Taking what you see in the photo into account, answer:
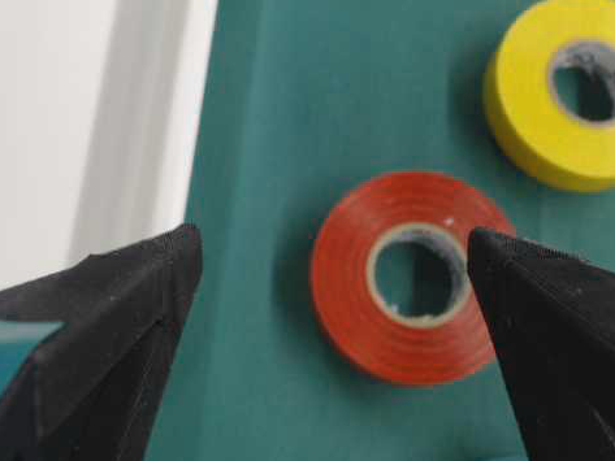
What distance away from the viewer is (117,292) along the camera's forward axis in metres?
0.123

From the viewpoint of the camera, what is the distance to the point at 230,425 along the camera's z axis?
0.910 feet

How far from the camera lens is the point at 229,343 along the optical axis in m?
0.284

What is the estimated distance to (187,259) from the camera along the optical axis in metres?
0.156

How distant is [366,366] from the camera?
0.885ft

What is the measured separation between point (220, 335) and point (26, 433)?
190 millimetres

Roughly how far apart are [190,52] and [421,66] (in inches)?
3.88

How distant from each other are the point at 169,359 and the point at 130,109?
0.552 ft

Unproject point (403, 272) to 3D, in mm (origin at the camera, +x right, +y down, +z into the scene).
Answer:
(35, 15, 297)

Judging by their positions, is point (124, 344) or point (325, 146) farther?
point (325, 146)

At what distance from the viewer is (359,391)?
0.933 feet

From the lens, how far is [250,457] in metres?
0.275

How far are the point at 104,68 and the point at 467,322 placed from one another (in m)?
0.159

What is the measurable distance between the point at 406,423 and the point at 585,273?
0.171 meters

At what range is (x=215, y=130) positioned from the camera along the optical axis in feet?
0.994

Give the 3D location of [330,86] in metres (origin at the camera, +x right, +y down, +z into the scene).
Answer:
(0.009, -0.055, 0.312)

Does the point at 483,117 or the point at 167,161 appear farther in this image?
the point at 483,117

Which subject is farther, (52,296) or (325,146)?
(325,146)

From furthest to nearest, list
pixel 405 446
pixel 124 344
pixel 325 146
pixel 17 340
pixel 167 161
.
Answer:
pixel 325 146, pixel 405 446, pixel 167 161, pixel 124 344, pixel 17 340

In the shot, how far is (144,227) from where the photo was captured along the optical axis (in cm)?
25.1

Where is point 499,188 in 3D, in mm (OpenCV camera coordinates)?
(72, -16, 309)

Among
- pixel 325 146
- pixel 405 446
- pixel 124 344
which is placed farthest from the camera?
pixel 325 146

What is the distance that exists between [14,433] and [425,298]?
21.6cm
